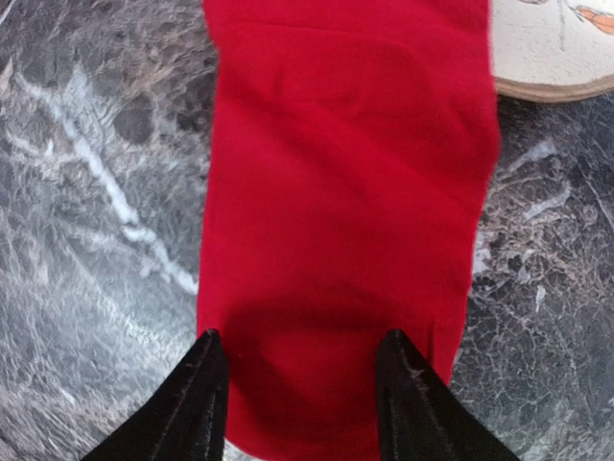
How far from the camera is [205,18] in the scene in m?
0.09

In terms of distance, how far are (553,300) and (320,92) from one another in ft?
0.34

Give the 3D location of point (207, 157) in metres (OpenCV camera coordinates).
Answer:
(-0.026, -0.021, 0.092)

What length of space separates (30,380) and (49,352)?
26 millimetres

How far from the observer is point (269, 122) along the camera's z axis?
0.09 meters

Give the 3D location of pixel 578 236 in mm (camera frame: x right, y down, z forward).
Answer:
(99, 2, 87)

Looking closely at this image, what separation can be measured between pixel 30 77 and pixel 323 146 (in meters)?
0.12

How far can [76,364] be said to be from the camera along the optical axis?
0.10 meters

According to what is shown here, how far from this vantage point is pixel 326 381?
3.63 inches

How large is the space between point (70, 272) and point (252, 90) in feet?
0.29

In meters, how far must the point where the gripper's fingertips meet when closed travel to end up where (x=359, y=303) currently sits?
0.02

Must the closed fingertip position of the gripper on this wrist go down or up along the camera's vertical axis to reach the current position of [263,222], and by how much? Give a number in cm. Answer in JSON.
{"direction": "up", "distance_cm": 3.2}

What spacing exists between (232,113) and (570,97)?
3.70 inches

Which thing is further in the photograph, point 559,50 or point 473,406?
point 473,406

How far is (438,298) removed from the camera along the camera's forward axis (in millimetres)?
88

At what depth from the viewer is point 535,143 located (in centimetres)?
8.6

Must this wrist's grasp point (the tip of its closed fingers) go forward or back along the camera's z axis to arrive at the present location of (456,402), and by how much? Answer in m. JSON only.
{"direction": "back", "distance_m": 0.032}

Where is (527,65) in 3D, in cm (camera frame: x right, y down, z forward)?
(6.2, -4.4, 6.6)

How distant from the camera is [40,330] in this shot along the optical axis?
100 mm

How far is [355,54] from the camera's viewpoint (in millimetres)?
81

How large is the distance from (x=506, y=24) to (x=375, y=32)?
0.04 m

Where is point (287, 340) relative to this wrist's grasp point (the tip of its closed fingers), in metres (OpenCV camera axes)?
(-0.004, 0.002, 0.011)

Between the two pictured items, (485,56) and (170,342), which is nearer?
(485,56)

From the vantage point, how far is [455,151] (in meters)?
0.08
